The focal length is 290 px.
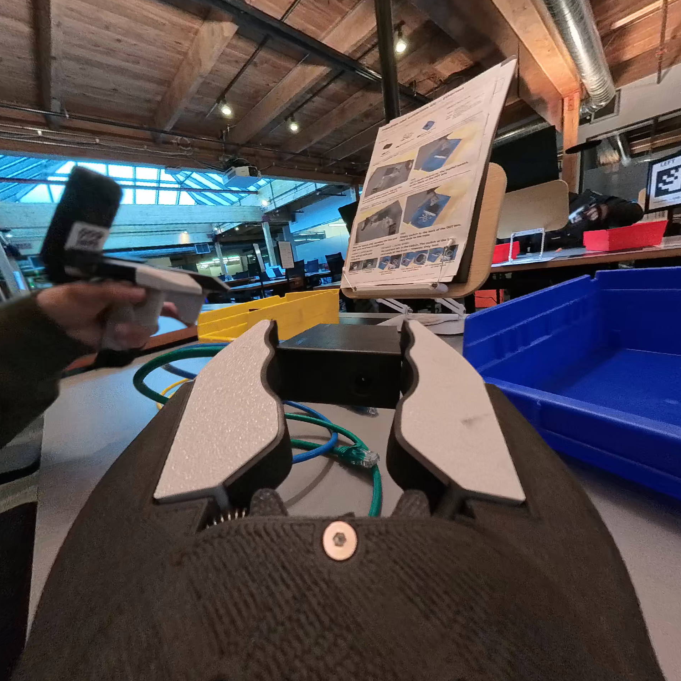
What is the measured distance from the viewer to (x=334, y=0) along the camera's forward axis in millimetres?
2973

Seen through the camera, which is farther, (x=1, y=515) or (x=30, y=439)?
(x=30, y=439)

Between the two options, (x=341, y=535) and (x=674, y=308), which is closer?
(x=341, y=535)

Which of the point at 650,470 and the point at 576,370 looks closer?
the point at 650,470

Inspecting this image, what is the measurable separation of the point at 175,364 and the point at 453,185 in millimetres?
686

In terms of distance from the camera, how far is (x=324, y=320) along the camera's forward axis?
69.4 cm

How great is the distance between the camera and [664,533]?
153 mm

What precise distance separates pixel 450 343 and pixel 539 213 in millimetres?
1389

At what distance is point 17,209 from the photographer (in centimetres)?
497.3

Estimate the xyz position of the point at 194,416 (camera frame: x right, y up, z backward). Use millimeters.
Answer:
(-40, -21, -78)

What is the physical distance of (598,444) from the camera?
182mm

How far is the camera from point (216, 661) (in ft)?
0.124

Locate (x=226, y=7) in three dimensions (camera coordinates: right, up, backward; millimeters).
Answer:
(-945, 2757, -2388)

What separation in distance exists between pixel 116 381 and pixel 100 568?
695mm

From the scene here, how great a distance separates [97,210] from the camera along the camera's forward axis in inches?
11.50

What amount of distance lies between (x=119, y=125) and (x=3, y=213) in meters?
2.997

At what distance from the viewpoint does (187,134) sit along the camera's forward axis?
4884 millimetres

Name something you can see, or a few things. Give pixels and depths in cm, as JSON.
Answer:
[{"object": "black switch", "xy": [339, 365], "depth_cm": 11.4}, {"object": "table", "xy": [90, 413], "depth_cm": 44.9}]
